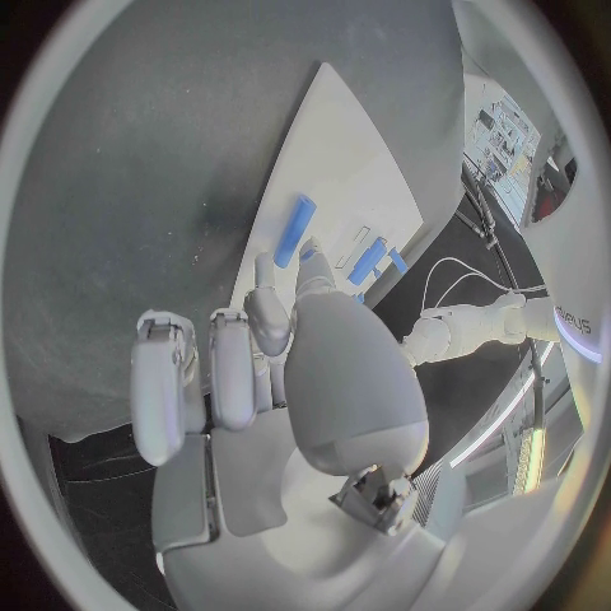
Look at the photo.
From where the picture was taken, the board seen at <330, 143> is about 97 millimetres away.
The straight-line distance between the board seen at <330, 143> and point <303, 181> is 29 millimetres.
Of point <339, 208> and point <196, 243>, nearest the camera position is point <196, 243>.
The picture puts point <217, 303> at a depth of 158 millimetres.
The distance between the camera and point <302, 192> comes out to 118 millimetres.
